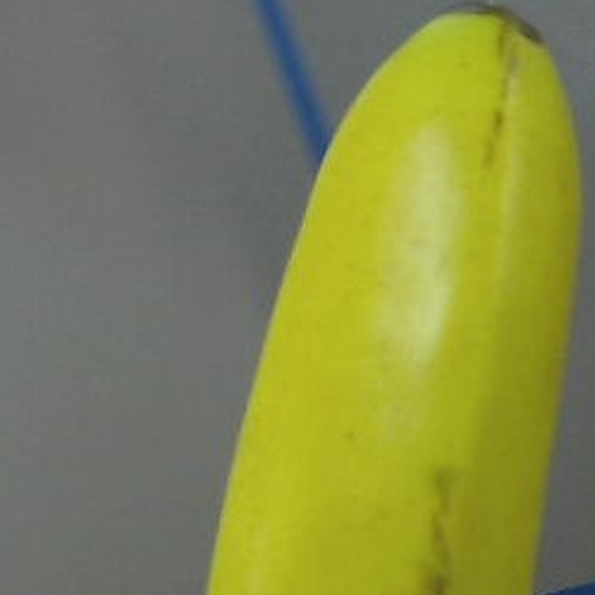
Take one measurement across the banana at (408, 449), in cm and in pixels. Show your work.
True size ≈ 3.8 cm
Edge pixels: (242, 428), (545, 468)
Apparent size = sqrt((545 - 242)^2 + (468 - 428)^2) = 306 px
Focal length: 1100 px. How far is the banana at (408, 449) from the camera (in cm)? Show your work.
Depth = focal length * true size / apparent size = 1100 * 3.8 / 306 = 13.7 cm
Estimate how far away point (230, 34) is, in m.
0.438
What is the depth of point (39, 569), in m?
0.464
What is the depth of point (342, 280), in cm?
14.1
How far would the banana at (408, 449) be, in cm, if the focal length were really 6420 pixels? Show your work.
Depth = focal length * true size / apparent size = 6420 * 3.8 / 306 = 79.7 cm
